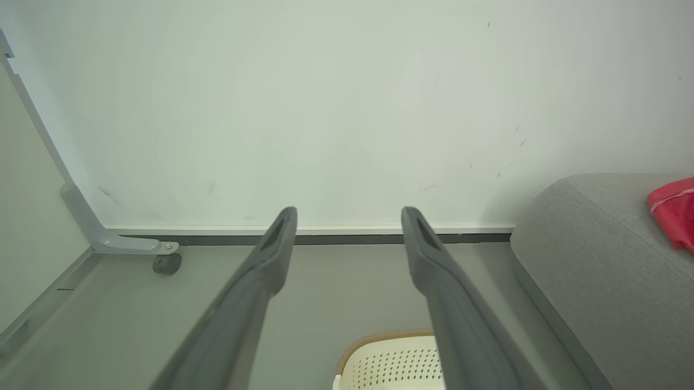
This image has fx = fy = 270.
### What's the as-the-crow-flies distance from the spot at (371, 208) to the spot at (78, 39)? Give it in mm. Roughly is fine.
733 millimeters

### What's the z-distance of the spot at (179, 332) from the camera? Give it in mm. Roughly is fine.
573 millimeters

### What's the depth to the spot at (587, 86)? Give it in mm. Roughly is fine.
598 millimeters

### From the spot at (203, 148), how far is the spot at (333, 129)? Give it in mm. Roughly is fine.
312 millimeters

